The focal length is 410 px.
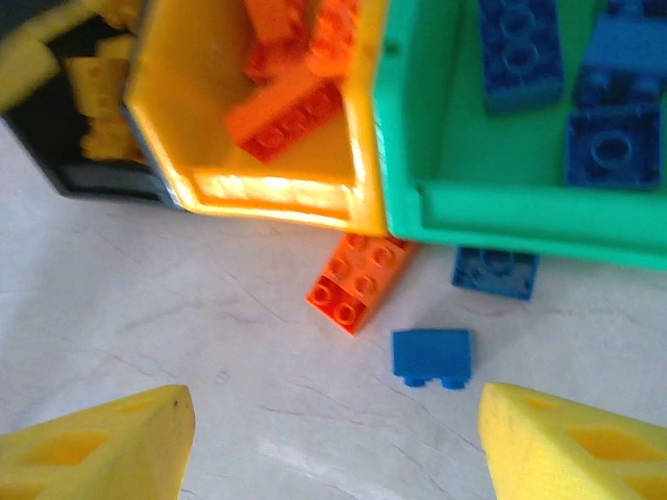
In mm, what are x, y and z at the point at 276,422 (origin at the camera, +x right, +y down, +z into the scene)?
(-29, 94, 225)

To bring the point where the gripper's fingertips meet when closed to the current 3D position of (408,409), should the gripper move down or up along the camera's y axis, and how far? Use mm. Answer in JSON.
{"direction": "down", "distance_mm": 41}

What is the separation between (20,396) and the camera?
1.048ft

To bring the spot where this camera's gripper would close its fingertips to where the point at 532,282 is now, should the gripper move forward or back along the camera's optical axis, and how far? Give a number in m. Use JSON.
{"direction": "forward", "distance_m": 0.069}

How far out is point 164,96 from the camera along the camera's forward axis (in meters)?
0.192

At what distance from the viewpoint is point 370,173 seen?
0.532 feet

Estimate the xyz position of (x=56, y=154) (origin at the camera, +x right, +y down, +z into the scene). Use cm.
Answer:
(-17.8, -6.3, 26.5)

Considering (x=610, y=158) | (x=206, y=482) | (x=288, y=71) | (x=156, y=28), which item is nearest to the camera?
(x=610, y=158)

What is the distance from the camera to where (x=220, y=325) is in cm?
25.0

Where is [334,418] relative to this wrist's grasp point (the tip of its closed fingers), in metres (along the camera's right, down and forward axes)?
(0.001, 0.051, 0.119)

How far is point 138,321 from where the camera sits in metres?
0.279

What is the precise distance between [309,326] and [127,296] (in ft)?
0.474

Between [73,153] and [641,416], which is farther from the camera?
[73,153]

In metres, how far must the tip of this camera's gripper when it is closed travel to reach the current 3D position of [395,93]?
0.100

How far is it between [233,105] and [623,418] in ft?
0.735

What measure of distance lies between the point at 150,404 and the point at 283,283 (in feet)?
0.516

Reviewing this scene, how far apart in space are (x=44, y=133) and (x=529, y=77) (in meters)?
0.280

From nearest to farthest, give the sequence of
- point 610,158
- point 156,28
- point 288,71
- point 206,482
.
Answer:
point 610,158 < point 156,28 < point 288,71 < point 206,482

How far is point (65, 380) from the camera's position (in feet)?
0.987

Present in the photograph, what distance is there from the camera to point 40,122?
25.4 cm

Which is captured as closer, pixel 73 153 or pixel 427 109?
pixel 427 109

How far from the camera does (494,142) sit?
7.62 inches

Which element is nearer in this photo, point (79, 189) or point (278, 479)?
point (278, 479)

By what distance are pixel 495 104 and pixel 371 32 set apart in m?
0.074

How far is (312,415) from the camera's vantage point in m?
0.217

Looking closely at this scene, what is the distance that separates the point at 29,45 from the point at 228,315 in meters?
0.186

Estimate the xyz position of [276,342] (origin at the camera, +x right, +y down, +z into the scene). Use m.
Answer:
(-0.029, 0.051, 0.232)
